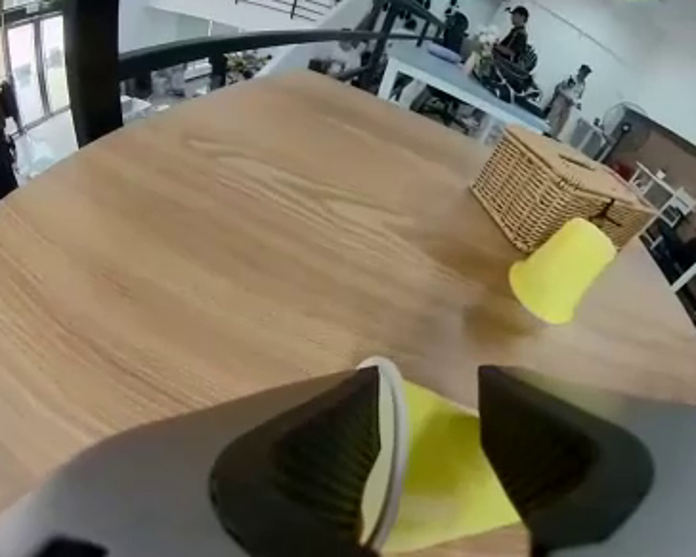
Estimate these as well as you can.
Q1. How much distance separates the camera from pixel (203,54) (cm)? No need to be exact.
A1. 40

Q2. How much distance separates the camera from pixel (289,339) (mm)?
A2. 167

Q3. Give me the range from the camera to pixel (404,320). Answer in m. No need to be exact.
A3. 0.19

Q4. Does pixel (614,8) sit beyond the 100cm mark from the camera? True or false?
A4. True

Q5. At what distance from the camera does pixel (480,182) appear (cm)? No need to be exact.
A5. 31

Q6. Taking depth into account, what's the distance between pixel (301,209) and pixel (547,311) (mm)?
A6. 227

